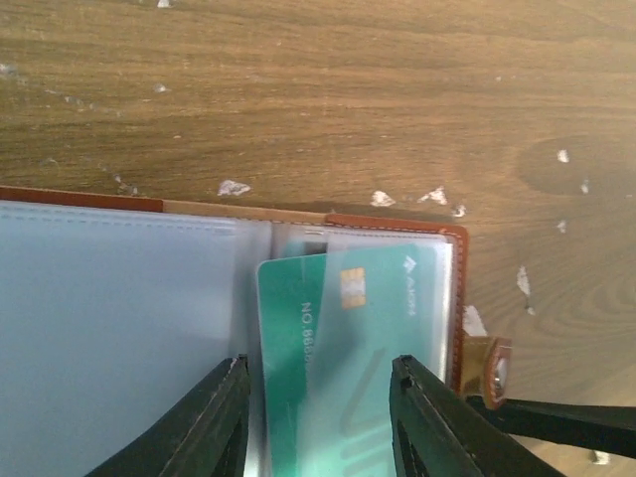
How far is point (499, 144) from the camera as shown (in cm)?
15.5

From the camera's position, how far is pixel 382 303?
0.114 m

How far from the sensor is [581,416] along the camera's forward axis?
0.122 meters

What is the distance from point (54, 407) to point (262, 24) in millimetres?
106

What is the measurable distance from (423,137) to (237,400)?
0.103 m

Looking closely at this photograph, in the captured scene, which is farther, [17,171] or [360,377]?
[360,377]

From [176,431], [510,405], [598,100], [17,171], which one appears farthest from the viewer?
[598,100]

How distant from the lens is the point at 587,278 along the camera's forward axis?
0.611 feet

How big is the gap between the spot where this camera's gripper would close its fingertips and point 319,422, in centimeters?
1.6

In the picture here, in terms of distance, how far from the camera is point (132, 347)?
0.084 metres

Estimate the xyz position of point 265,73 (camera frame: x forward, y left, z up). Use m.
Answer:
(0.108, 0.014, 0.047)

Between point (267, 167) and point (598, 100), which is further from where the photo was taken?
point (598, 100)

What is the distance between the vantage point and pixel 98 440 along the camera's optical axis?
83 millimetres

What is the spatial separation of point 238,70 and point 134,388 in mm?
83

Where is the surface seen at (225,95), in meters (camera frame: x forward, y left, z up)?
(0.103, 0.024, 0.039)

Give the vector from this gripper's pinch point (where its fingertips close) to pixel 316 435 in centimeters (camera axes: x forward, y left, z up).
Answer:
(0.8, 0.1, -1.7)

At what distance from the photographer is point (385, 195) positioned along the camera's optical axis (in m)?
0.128

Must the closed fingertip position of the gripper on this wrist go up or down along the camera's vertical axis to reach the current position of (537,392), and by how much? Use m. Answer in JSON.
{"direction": "down", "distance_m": 0.031}

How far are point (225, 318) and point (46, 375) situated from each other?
0.037 metres

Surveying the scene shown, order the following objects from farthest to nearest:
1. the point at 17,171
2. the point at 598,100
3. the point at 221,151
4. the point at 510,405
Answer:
the point at 598,100 > the point at 510,405 > the point at 221,151 > the point at 17,171

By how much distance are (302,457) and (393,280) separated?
54mm

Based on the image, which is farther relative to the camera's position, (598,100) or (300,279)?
(598,100)

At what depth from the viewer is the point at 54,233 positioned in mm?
77

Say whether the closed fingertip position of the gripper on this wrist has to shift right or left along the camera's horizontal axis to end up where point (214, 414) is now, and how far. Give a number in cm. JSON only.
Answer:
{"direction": "left", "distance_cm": 2.0}

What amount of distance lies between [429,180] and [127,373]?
109 mm

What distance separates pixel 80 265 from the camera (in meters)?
0.079

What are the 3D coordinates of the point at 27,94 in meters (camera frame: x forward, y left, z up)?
(0.083, 0.062, 0.032)
